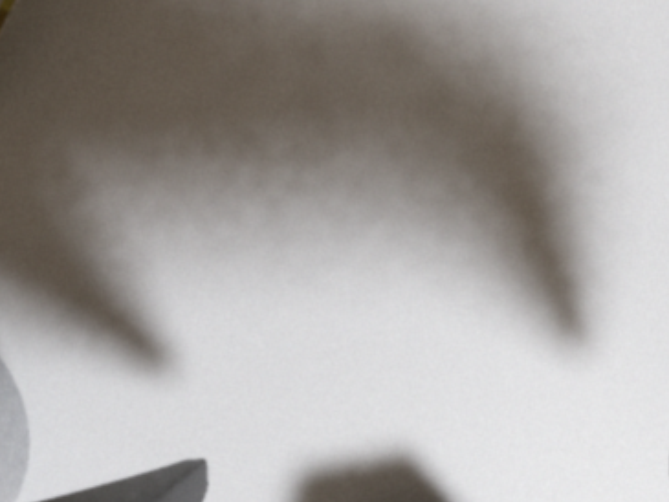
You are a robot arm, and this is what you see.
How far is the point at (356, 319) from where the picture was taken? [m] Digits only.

0.140

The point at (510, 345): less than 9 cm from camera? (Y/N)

N

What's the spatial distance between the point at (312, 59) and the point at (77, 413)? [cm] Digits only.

8.3

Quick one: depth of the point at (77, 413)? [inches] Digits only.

5.7

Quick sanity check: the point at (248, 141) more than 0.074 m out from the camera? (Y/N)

Y

